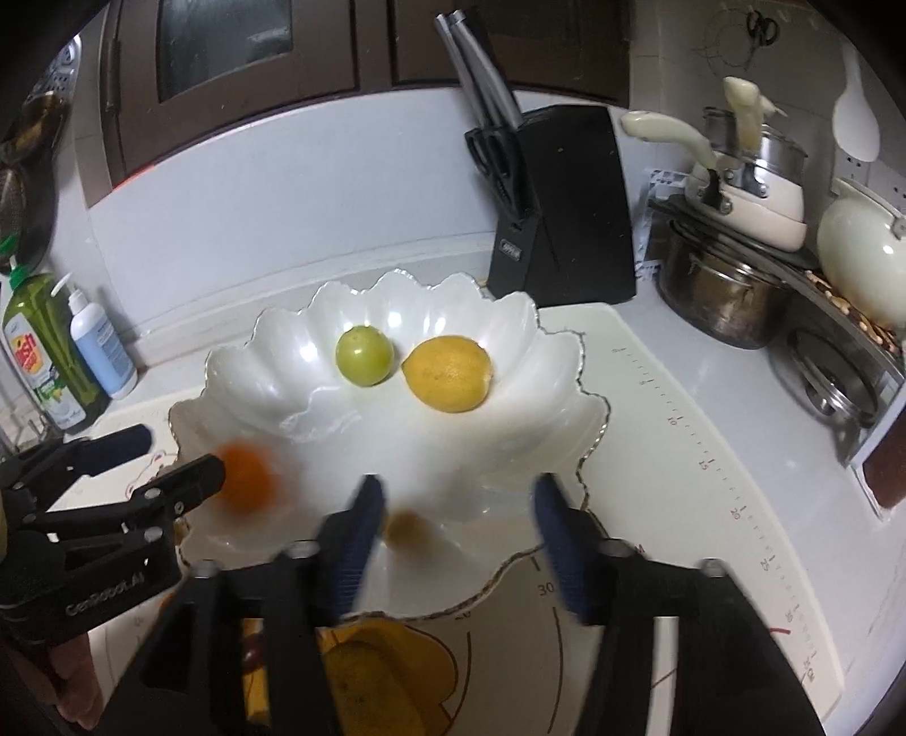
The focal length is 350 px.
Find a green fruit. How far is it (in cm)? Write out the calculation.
Pixel: (366, 357)
Endpoints: (344, 332), (385, 380)
Apparent size = √((385 − 344)² + (380 − 332)²) = 63 px
True size ≈ 5.1 cm
Distance = focal length × true size ÷ apparent size = 350 × 5.1 ÷ 63 = 28.3 cm
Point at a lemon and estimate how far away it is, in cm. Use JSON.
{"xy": [448, 374], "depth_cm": 23.0}
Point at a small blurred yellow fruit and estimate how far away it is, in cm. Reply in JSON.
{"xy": [406, 530], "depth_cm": 19.7}
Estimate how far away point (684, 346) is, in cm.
33.3
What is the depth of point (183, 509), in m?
0.104
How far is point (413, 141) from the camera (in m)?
0.309
